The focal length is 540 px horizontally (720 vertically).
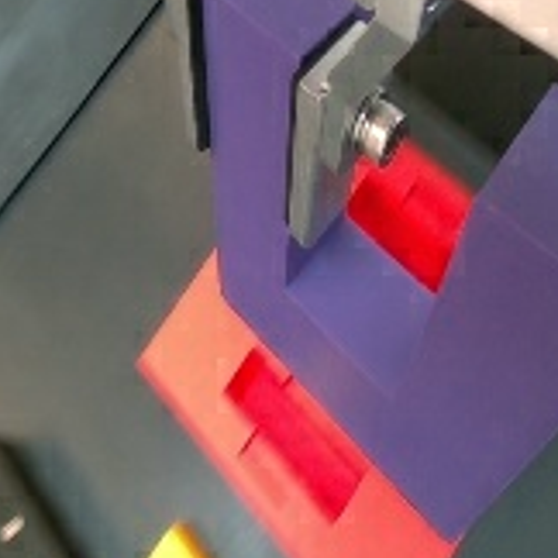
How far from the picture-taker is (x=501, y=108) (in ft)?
1.443

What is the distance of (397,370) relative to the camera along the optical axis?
156 millimetres

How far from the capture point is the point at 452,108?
46.8cm

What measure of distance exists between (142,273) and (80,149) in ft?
0.417

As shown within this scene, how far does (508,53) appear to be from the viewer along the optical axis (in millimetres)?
415

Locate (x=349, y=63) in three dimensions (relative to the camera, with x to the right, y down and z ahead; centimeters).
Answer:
(1.4, -3.3, 11.0)

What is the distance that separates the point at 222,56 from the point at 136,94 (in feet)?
1.432

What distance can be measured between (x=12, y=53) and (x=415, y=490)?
1.619 ft

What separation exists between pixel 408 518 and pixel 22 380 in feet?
1.111

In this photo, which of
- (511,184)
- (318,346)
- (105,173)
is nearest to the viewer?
(511,184)

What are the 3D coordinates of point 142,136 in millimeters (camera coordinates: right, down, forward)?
(-134, -106, 520)

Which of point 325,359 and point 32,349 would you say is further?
point 32,349

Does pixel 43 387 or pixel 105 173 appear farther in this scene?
pixel 105 173

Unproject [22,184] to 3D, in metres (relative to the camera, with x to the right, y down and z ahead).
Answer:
(-0.259, -0.072, 0.521)

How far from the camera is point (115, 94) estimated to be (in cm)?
53.6

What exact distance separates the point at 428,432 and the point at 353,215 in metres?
0.305

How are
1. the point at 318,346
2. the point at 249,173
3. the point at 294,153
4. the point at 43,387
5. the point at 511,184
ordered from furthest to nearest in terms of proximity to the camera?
the point at 43,387, the point at 318,346, the point at 249,173, the point at 294,153, the point at 511,184

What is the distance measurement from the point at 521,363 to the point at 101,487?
0.399 m

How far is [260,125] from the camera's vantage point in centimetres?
13.3

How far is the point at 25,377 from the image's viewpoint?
0.470 meters

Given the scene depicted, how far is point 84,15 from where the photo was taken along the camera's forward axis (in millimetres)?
522

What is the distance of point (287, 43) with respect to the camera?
4.46 inches

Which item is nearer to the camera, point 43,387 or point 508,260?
point 508,260
